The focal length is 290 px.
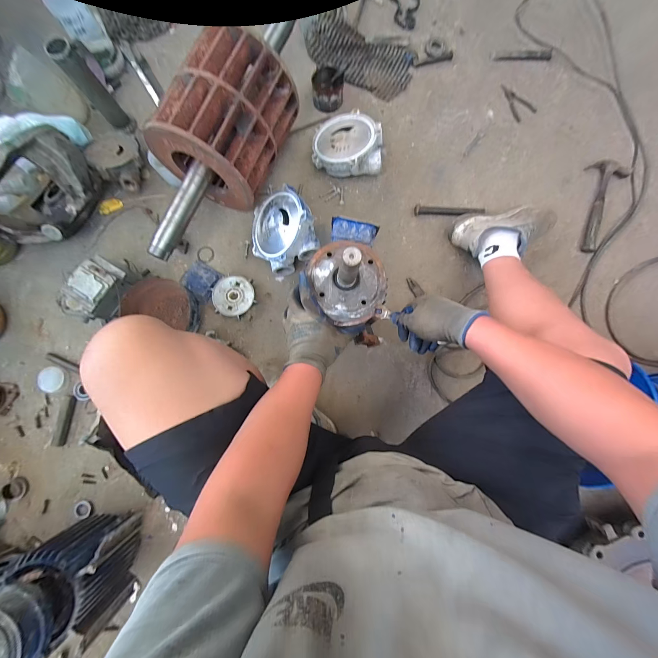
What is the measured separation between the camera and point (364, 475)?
38.0 centimetres

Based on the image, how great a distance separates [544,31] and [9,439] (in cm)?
224.2

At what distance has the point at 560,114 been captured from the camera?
0.99m

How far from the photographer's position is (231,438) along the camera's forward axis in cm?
37.2

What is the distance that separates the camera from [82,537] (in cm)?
71.2

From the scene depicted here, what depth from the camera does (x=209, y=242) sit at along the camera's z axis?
3.011 ft

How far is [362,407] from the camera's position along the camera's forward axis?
2.793ft

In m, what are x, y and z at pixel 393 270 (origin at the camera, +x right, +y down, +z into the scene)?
(0.202, -0.181, 0.902)

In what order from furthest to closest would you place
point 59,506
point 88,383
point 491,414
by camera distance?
point 59,506
point 491,414
point 88,383

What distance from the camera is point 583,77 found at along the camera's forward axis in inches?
39.47

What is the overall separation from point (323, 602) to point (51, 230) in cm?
99.8

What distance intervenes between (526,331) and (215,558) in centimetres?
61.4

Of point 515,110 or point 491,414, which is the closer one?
point 491,414

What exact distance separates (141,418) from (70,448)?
78.5 centimetres

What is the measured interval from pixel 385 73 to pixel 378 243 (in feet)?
1.97

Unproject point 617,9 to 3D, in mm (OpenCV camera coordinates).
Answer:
(1043, -1157, 1049)

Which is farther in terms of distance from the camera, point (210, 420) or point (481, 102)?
point (481, 102)

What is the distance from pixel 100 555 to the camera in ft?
2.11

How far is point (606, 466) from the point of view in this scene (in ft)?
1.02

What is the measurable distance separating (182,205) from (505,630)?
909mm

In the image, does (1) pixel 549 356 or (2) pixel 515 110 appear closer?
(1) pixel 549 356

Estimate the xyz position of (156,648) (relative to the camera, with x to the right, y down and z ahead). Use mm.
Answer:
(-107, 198, 180)

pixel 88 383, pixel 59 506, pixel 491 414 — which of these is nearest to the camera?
pixel 88 383
